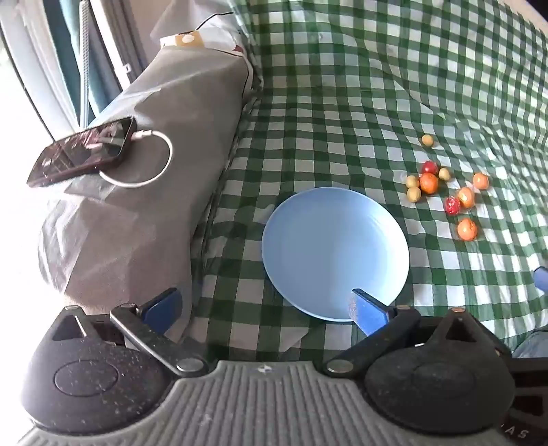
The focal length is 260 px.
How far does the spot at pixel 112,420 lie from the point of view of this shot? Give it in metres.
About 0.03 metres from the camera.
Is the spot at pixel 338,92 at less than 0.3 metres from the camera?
No.
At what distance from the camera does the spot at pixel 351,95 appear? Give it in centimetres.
52 centimetres, roughly.
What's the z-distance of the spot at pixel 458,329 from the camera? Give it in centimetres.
7 centimetres.
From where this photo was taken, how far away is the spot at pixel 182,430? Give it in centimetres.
Looks like 4 centimetres.
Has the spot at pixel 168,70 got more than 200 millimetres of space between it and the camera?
Yes.
